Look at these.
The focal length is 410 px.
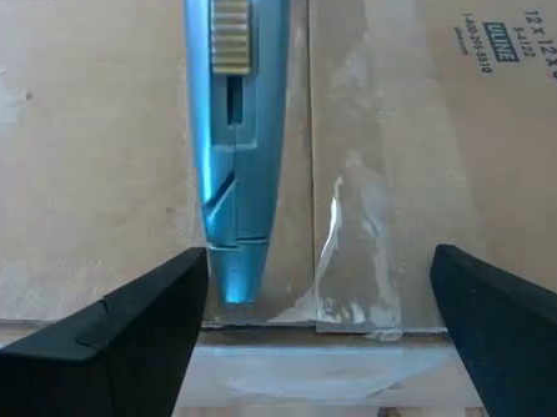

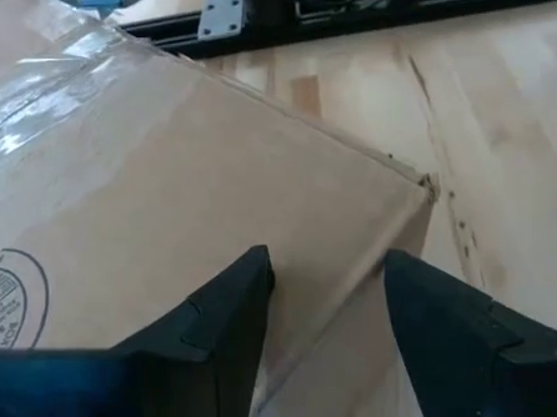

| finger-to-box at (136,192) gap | 7.1cm |
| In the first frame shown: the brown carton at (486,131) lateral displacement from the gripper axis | Right: 5.7cm |
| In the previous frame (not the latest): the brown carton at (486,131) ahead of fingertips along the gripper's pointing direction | 4.0cm |
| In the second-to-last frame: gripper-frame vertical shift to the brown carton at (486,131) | Up: 2.9cm |
